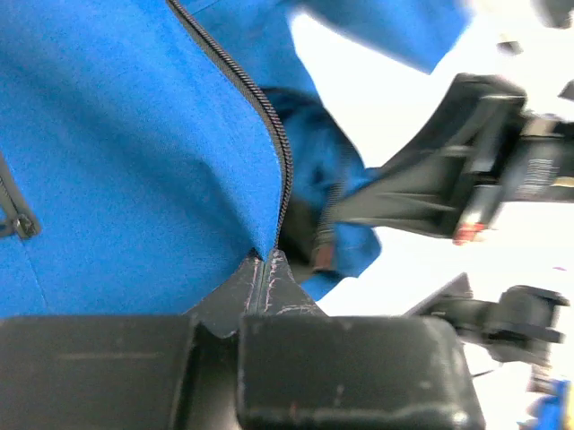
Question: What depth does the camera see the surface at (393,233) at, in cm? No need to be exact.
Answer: about 48 cm

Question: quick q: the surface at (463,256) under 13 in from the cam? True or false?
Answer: false

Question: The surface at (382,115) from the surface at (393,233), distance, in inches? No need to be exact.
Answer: about 6 in

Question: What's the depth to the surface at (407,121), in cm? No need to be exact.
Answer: about 51 cm

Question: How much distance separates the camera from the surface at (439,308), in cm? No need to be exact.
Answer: about 50 cm

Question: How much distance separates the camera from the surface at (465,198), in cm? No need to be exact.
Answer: about 22 cm

